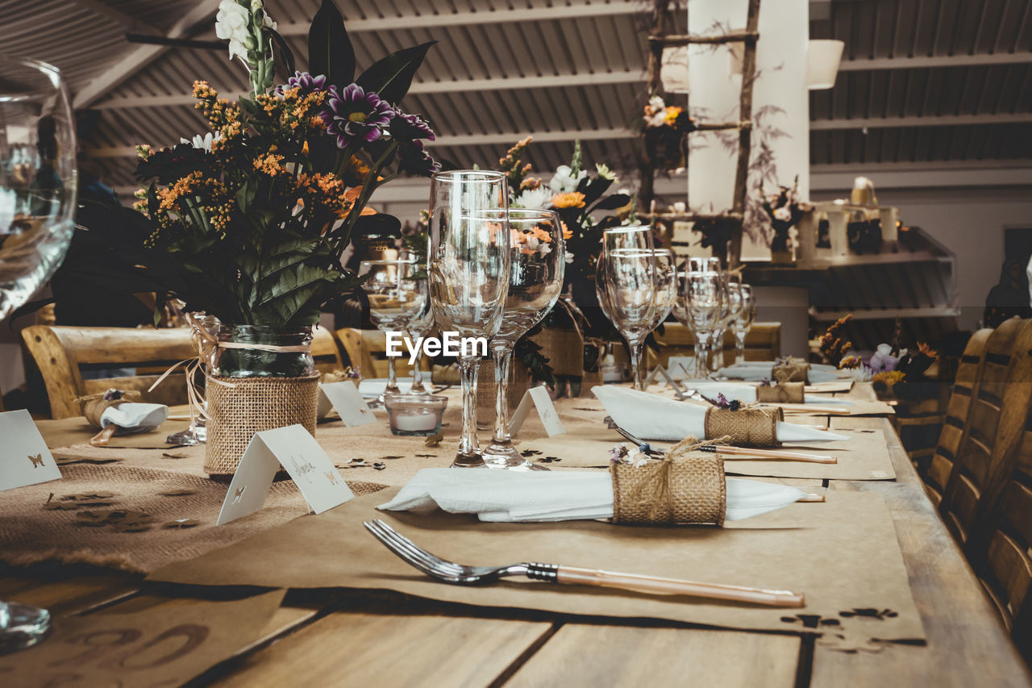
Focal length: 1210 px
Operator: Compare the depth of the burlap napkin ring at (671,489) and the wine glass at (470,275). Which is farther?
Robot: The wine glass
Operator: Please estimate how far the folded white napkin at (553,496) lies from the fork at (574,574). Measure in mm.
Robot: 119 mm
Operator: How much distance lies between the burlap napkin ring at (671,489) and the wine glass at (470,275), point to point in mm?
Robot: 197 mm
Operator: Say the depth of the fork at (574,574). Measure in mm.
Robot: 547 mm
Operator: Please report the distance between the lens and the white place card at (294,464). Measure in mm.
Robot: 693 mm
Operator: Given the burlap wrapped jar at (257,390) and the folded white napkin at (553,496), return the one farther from the camera.
Robot: The burlap wrapped jar
Operator: Now determine: the spot at (472,181) or the spot at (674,417), which is farther from the camera?
Robot: The spot at (674,417)
Operator: Where along the depth axis is the spot at (366,122), counting from the camera in mm?
Robot: 853 mm
